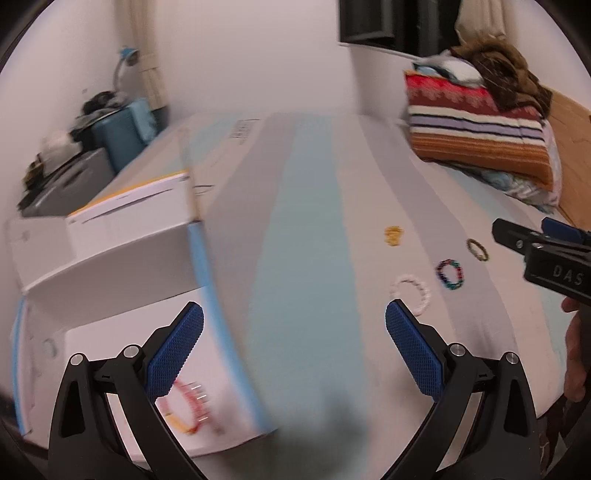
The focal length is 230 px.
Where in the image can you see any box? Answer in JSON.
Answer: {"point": [111, 236]}
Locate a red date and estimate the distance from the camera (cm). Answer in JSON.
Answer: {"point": null, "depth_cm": null}
